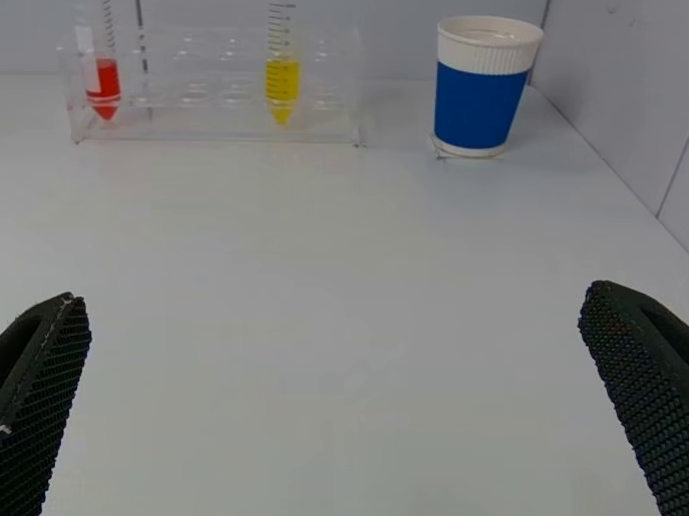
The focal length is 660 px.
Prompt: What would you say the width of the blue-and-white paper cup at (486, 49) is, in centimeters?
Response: 6.3 cm.

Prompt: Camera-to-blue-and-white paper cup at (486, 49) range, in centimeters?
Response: 46.1 cm.

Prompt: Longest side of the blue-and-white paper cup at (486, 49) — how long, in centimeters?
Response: 11.0 cm.

